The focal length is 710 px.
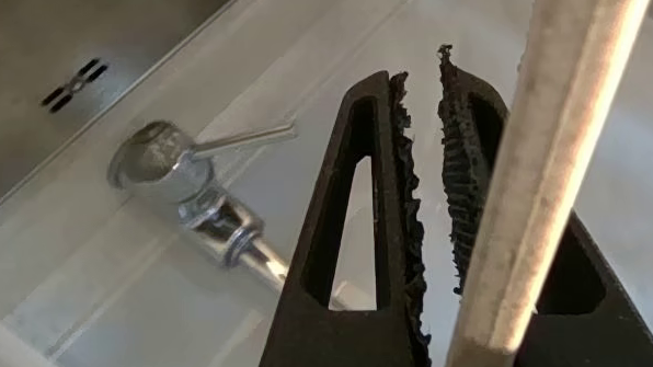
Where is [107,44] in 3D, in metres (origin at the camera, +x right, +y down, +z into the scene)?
(-0.161, -0.102, 0.514)

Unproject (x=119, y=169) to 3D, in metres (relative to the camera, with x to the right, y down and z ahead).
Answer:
(-0.146, -0.011, 0.501)

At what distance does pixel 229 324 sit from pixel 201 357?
0.030 meters

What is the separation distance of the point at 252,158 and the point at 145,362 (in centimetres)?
17.5

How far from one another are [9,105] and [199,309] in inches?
7.88

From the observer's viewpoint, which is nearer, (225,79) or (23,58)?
(23,58)

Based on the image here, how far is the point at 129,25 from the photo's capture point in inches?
20.52

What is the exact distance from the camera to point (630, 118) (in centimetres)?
61.9

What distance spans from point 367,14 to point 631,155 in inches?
10.60

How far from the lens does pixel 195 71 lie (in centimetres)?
52.3

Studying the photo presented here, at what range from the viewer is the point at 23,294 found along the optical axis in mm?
516

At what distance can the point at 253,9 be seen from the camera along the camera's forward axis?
53.7 centimetres

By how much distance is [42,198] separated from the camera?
0.474 meters

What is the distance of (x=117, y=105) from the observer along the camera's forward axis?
497 millimetres

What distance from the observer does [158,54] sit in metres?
0.514

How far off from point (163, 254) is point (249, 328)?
0.088m

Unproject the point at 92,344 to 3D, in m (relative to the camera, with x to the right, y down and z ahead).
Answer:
(-0.170, 0.116, 0.527)

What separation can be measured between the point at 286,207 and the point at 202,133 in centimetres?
9.5

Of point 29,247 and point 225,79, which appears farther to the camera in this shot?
point 225,79

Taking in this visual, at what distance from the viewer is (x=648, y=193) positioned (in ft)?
1.930
